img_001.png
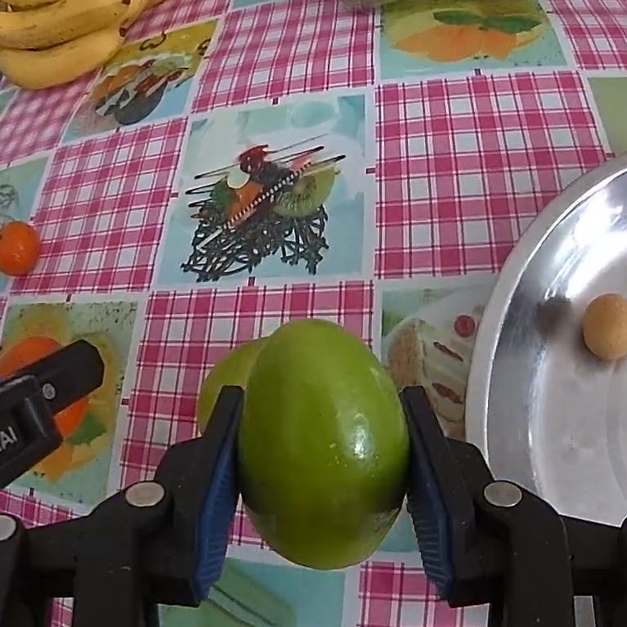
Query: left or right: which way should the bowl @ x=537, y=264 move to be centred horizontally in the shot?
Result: Left.
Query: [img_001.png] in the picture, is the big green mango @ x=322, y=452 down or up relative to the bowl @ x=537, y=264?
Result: Down.
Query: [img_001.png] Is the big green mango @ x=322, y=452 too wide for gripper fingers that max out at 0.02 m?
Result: Yes.
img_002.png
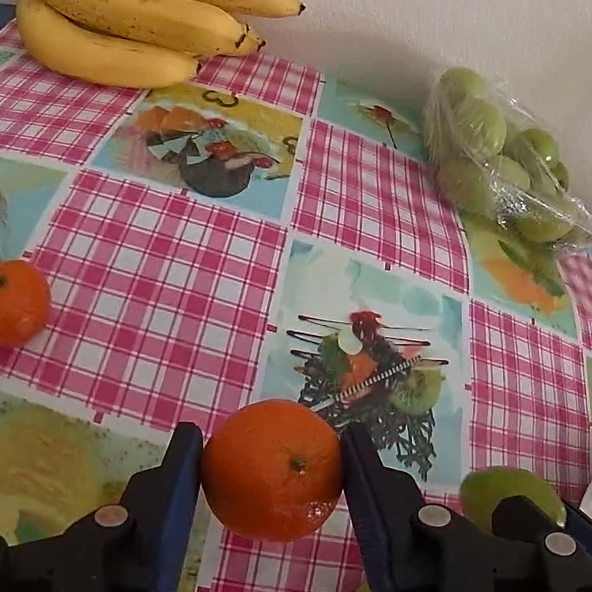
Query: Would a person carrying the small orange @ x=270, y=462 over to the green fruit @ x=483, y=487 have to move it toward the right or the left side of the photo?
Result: Right.
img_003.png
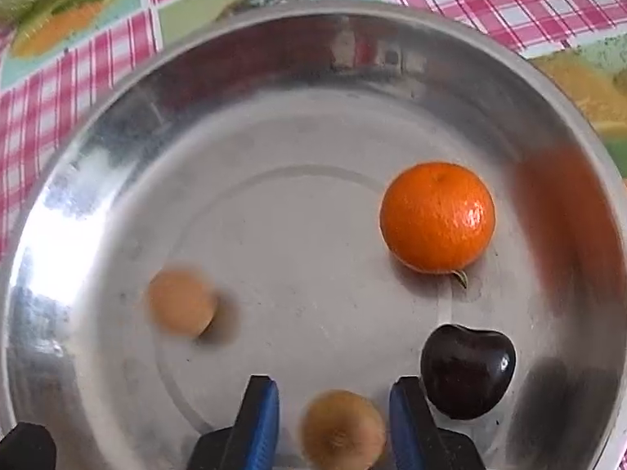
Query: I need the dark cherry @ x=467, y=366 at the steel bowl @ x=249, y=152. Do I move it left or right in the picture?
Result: Left.
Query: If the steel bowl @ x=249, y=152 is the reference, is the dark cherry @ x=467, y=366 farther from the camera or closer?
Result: Closer.
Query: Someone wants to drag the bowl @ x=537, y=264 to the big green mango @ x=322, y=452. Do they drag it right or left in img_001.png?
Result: Left.
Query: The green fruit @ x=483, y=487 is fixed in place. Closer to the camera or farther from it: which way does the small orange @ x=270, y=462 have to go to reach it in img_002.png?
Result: Farther.
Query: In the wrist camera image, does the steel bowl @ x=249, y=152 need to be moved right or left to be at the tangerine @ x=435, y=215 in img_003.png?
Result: Right.
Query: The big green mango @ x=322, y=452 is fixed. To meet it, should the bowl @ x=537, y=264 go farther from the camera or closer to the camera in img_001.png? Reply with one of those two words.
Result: Closer.
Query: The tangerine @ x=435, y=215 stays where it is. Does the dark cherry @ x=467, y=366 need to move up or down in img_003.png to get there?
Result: Up.
